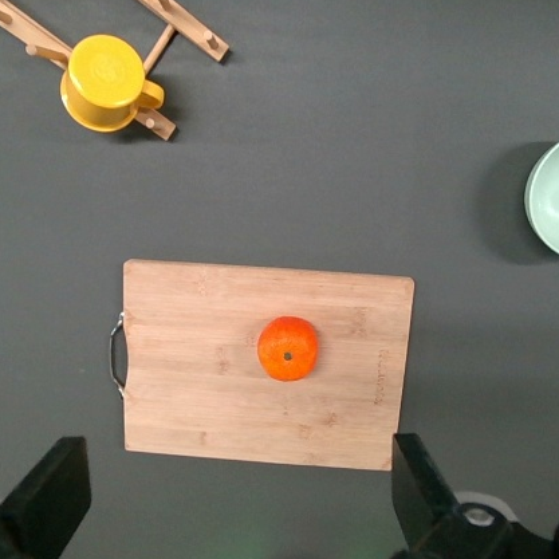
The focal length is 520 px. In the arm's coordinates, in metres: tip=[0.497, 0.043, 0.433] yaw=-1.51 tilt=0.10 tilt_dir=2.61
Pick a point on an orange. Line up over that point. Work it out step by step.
Orange: at (287, 347)
Spot straight below the gripper: (287, 261)
Gap right in the image ≈ 0.002 m
Gap up in the image ≈ -0.078 m
Image right, in the arm's axes = (cos(yaw), sin(yaw)) = (cos(-1.51), sin(-1.51)) = (0.061, -0.998)
Image up, in the arm's axes = (-sin(yaw), cos(yaw)) = (0.998, 0.061)
Move = gap right × image right + gap up × image up = 0.002 × (0.061, -0.998) + (-0.078) × (0.998, 0.061) = (-0.078, -0.007) m
New position = tip + move = (0.497, 0.043) + (-0.078, -0.007) = (0.419, 0.036) m
Distance to move = √((-0.078)² + (-0.007)²) = 0.078 m
Already lined up (within 0.02 m)? 0.078 ≥ 0.02, so no
